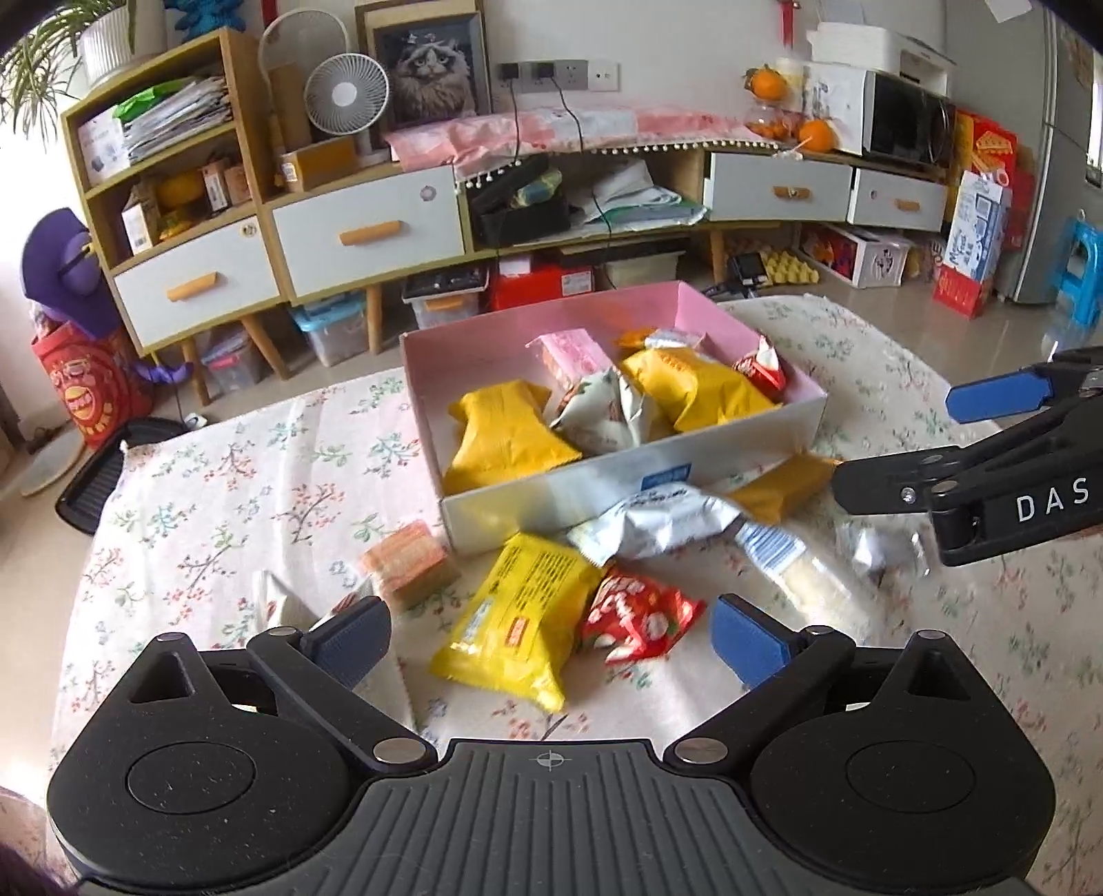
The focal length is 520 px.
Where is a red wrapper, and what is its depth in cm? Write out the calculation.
Location: (638, 617)
Opposite edges: (623, 662), (658, 583)
Size in pixels = √((658 - 623)² + (662 - 583)²) = 86 px
Physical size ≈ 3.7 cm
Depth = focal length · physical size / size in pixels = 520 · 3.7 / 86 = 22.4 cm
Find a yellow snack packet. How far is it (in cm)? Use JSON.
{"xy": [511, 642], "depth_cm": 21.7}
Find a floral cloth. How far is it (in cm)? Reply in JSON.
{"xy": [293, 486], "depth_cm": 32.9}
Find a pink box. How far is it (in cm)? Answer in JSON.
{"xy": [453, 359], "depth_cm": 40.1}
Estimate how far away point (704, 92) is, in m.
1.05
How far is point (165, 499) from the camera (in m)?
0.33
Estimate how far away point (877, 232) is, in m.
1.18
